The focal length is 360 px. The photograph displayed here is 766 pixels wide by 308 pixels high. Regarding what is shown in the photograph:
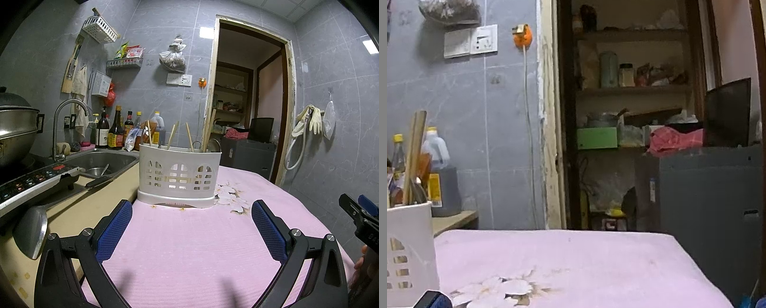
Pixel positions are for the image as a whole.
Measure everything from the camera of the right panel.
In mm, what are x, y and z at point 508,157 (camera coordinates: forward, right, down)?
(1028, -195, 8)

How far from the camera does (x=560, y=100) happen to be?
1107 mm

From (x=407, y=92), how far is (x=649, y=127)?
4.884 ft

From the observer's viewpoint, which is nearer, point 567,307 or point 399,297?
point 399,297

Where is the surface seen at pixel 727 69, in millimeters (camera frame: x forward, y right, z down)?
(1849, 831, -486)

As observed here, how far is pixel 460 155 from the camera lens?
1035 millimetres

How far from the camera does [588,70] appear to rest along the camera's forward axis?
2307 mm

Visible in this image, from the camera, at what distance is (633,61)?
2315 millimetres

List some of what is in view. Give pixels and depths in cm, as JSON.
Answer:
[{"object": "doorway", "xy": [648, 104], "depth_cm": 227.3}]

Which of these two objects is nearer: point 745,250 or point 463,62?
point 463,62

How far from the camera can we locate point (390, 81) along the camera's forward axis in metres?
1.048

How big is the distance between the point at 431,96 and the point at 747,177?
1198 millimetres

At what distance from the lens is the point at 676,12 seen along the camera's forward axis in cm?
225.4

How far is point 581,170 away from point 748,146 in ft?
3.771

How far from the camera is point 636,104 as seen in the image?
2278 mm

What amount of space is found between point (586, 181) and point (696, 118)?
31.73 inches

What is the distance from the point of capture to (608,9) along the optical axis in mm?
2308

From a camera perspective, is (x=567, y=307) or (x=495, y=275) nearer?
(x=567, y=307)
